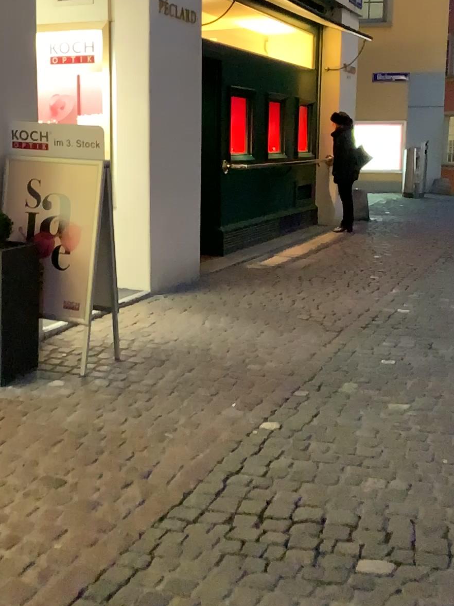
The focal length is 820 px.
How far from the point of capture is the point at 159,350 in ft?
16.1

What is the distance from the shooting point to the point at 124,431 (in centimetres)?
365

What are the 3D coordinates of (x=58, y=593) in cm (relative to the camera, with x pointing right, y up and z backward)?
(-48, -83, -241)

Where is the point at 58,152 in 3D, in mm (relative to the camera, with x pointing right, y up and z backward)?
(-937, 835, -4490)

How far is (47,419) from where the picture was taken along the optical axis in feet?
12.3

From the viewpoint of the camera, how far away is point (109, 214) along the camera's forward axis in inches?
178

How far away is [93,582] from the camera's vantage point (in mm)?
2473

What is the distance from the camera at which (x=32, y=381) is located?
4.27m

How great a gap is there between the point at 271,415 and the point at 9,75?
2.35m

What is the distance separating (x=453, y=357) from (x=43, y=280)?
7.67 feet

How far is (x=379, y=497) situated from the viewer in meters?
3.00

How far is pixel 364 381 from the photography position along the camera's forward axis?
437cm

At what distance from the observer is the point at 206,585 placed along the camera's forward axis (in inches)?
96.1

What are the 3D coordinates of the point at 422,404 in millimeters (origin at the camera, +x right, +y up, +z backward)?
(925, -476, -3965)
